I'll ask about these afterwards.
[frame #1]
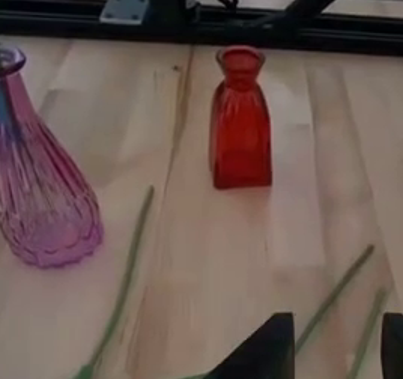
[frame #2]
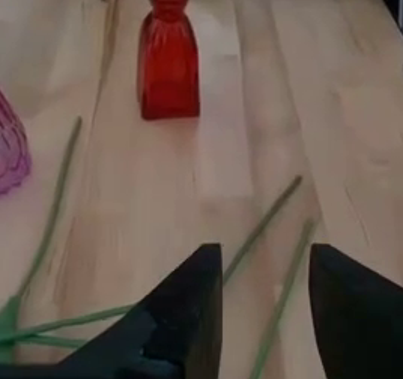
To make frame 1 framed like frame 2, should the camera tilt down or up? down
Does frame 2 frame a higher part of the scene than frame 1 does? no
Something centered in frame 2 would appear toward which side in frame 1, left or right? right
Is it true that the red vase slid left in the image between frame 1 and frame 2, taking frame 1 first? yes
